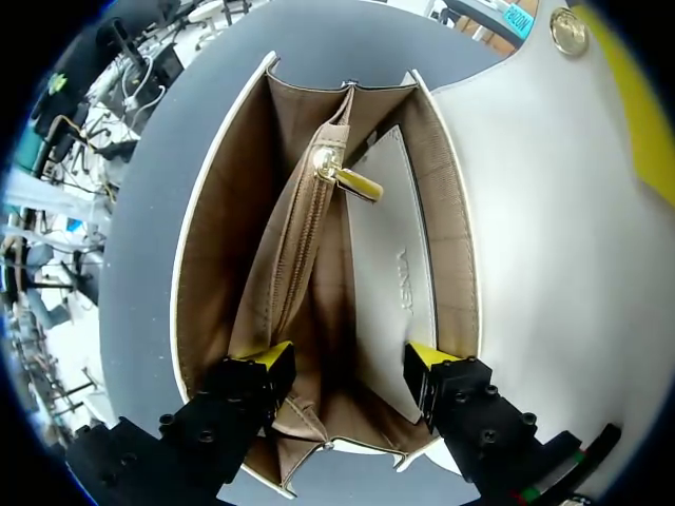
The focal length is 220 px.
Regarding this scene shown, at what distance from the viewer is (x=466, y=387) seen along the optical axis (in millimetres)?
62

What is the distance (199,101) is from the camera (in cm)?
17.1

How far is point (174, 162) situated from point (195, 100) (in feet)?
0.308

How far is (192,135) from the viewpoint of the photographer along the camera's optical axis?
169 mm

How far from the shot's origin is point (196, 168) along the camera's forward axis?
16.8 cm

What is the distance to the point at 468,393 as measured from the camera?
0.193 feet

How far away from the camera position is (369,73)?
0.651ft

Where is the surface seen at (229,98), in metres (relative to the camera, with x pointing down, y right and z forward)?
(-0.186, -0.137, 0.176)

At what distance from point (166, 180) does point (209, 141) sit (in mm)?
62

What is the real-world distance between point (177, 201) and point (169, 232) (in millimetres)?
31

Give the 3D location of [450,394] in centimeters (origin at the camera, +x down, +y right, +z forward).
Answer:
(4.6, 3.5, 6.1)

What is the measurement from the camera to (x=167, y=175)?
0.163 metres

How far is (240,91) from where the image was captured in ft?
0.585

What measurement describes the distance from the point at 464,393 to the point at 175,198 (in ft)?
0.847

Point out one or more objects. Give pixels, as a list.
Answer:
- tan zipped divider [301,254]
- white inner panel [396,306]
